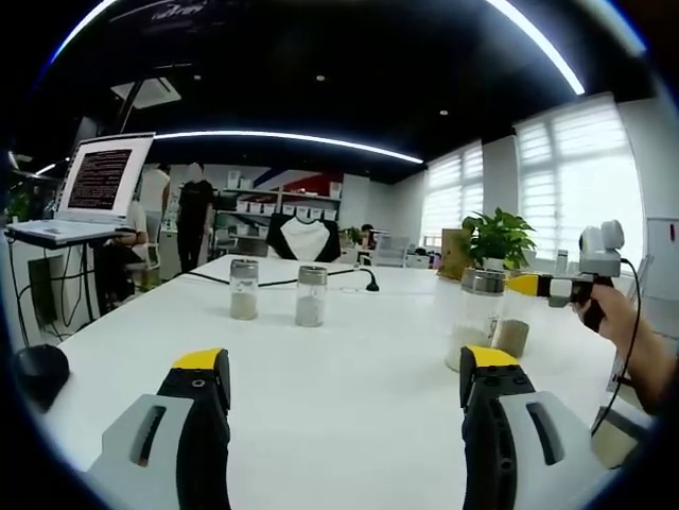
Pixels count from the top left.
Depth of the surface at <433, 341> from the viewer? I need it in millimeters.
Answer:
296 millimeters
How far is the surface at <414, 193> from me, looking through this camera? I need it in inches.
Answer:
177.2 inches
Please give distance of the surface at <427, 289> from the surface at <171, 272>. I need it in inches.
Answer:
129.7 inches
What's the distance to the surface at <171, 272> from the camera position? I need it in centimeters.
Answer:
245.8 centimeters
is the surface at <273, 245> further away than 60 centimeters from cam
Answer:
yes
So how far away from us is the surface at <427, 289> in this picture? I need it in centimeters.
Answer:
70.1 centimeters
